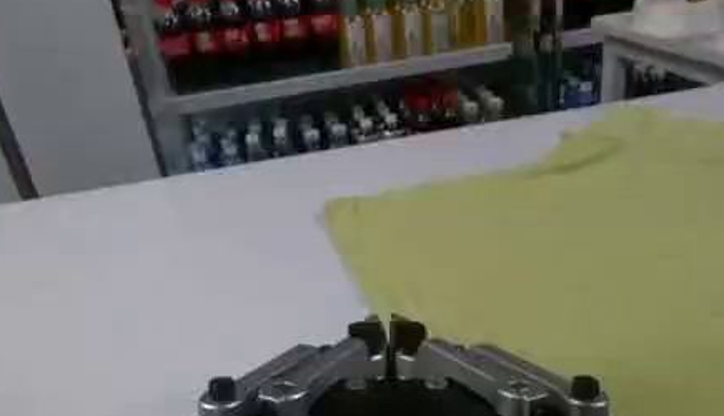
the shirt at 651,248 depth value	43.2 cm
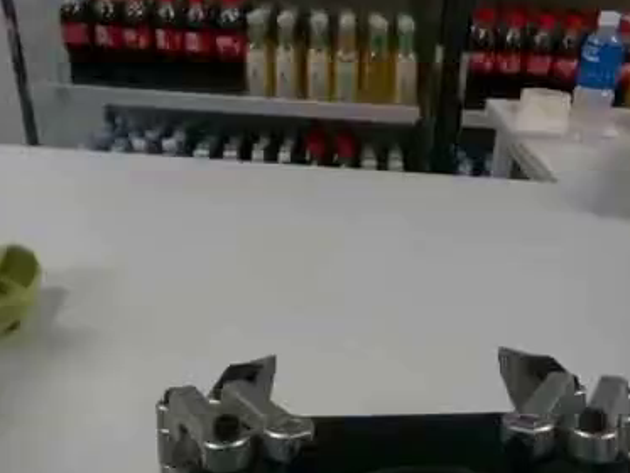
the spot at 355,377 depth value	34.2 cm
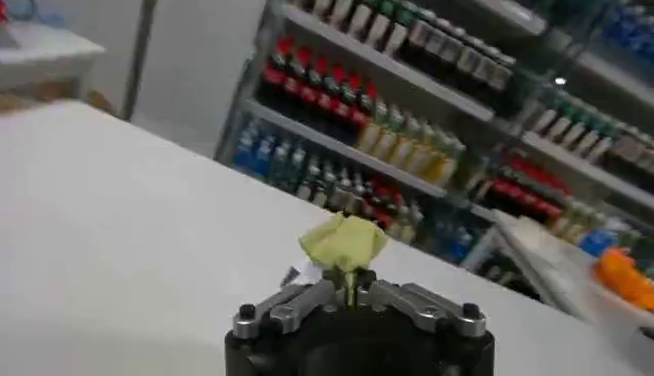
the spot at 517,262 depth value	111.6 cm
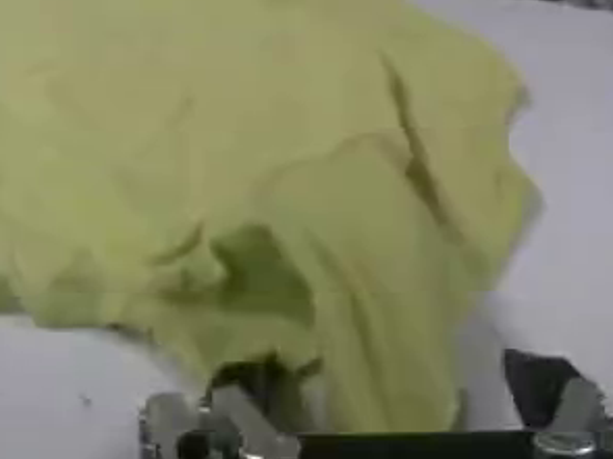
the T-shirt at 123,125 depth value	37.3 cm
